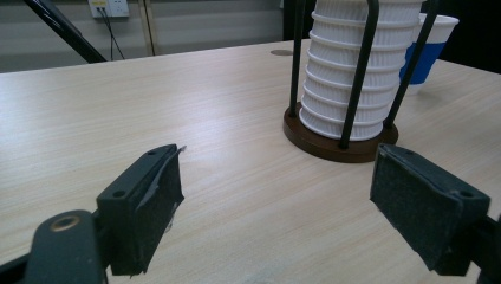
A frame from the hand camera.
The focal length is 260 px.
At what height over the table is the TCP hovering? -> 6.3 centimeters
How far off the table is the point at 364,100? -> 5.0 centimeters
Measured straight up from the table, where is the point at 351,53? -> 8.4 centimeters
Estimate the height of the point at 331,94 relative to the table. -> 5.1 centimeters
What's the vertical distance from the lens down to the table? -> 13.1 centimeters
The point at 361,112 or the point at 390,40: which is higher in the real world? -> the point at 390,40
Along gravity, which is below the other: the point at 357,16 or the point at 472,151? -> the point at 472,151
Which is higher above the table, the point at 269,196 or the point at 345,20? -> the point at 345,20
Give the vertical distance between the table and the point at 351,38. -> 9.4 centimeters
